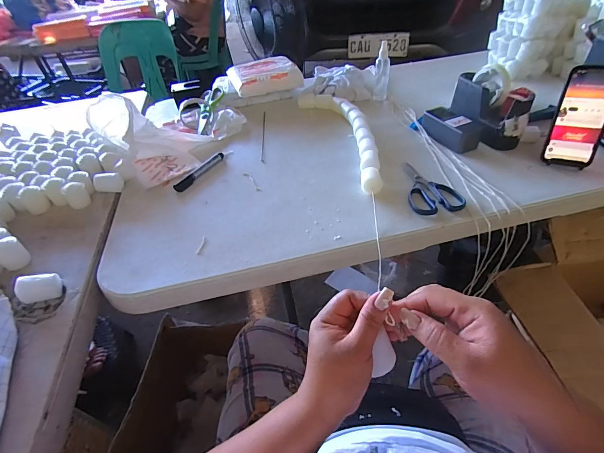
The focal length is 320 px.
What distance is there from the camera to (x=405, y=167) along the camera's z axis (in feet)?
2.10

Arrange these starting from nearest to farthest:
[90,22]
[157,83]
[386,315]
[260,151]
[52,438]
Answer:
1. [386,315]
2. [52,438]
3. [260,151]
4. [157,83]
5. [90,22]

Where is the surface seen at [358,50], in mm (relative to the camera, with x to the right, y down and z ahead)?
(406, -1265, 2298)

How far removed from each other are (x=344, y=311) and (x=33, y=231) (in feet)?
1.97

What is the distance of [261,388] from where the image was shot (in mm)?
491

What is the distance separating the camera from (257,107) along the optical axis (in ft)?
3.09

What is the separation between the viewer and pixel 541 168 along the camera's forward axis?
2.030 ft

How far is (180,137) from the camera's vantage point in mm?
750

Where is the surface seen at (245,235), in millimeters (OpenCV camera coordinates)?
(-95, 16, 537)

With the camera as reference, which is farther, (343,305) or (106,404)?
(106,404)

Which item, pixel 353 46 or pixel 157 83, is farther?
pixel 353 46

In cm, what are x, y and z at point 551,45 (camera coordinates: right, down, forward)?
(72.4, -52.5, 91.4)

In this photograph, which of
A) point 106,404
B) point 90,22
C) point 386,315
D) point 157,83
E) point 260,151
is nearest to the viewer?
point 386,315

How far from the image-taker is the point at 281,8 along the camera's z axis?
1.70 meters

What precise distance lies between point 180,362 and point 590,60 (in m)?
1.29

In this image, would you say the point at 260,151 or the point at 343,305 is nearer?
the point at 343,305

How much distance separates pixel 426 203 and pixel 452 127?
235mm

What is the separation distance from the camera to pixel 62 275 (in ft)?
1.62

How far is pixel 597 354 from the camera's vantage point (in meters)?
0.52

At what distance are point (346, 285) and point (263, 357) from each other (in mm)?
839

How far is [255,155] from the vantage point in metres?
0.73

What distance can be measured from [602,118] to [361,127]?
436 mm

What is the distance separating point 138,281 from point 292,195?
0.30 m
